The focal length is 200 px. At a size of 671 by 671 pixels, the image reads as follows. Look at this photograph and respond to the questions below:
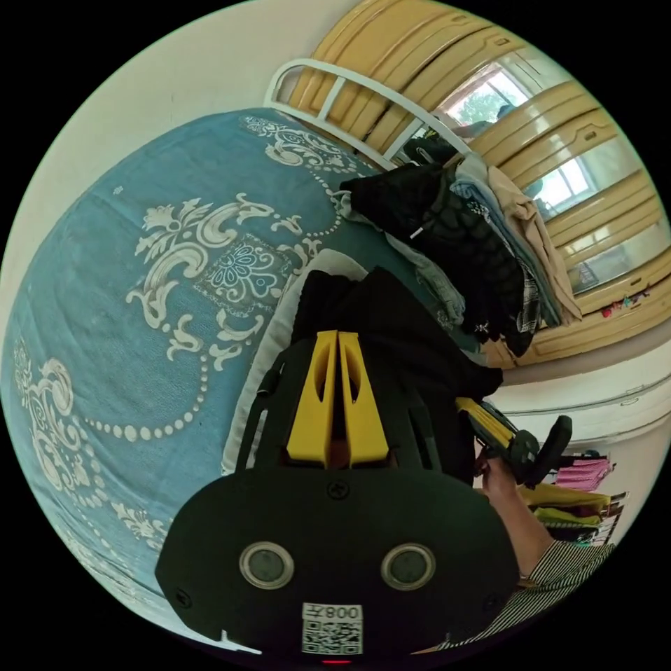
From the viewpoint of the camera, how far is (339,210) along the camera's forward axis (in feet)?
1.181

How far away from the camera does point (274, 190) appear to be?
0.313 metres

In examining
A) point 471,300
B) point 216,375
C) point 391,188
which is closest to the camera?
point 216,375

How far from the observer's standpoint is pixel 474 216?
21.1 cm

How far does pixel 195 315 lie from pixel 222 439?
0.160 meters

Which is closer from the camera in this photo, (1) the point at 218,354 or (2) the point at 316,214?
(1) the point at 218,354

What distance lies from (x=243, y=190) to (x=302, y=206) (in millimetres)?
119

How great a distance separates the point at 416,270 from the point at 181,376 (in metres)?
0.469

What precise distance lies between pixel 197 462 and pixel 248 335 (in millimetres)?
178

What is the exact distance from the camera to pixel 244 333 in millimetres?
240

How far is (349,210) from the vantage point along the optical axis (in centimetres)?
34.8

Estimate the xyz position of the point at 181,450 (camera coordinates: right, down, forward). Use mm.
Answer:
(-190, 138, 170)

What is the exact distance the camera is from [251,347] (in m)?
0.239

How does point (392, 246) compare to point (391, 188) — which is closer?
point (391, 188)

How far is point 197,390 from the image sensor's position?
0.652 ft

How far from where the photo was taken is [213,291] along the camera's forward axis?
0.770ft

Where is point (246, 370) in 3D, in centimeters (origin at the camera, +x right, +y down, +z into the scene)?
(-11.2, 4.3, 22.9)

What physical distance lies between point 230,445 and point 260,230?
0.305 meters

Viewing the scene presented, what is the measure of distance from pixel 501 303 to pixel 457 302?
0.107m

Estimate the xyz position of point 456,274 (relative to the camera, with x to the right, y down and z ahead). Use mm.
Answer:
(247, -127, 348)

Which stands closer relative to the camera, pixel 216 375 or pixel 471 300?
pixel 216 375

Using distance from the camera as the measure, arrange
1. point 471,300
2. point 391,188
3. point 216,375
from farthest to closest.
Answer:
point 471,300 > point 391,188 > point 216,375

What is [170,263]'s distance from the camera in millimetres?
213
